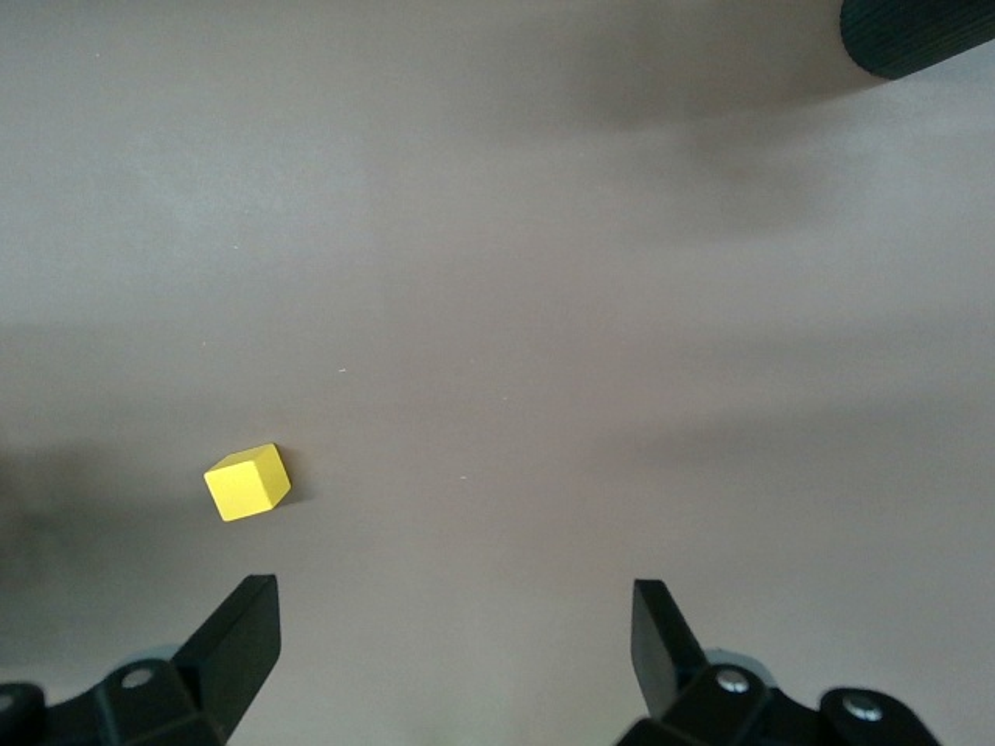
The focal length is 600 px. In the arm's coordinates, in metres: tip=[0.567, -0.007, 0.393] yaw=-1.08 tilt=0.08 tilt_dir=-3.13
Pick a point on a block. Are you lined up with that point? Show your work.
Block: at (246, 482)
Where the gripper would land: (501, 359)
Gap right in the image: about -0.224 m
Gap up in the image: about -0.098 m
Image right, in the arm's axes = (cos(yaw), sin(yaw)) = (cos(-1.08), sin(-1.08)) = (0.471, -0.882)
Image up, in the arm's axes = (-sin(yaw), cos(yaw)) = (0.882, 0.471)
Move = gap right * image right + gap up * image up = -0.224 * (0.471, -0.882) + (-0.098) * (0.882, 0.471) = (-0.192, 0.151) m
Goal = tip + move = (0.567, -0.007) + (-0.192, 0.151) = (0.375, 0.144) m
Distance to move = sqrt((-0.192)^2 + 0.151^2) = 0.244 m
Lined up (within 0.02 m)? 0.244 >= 0.02, so no
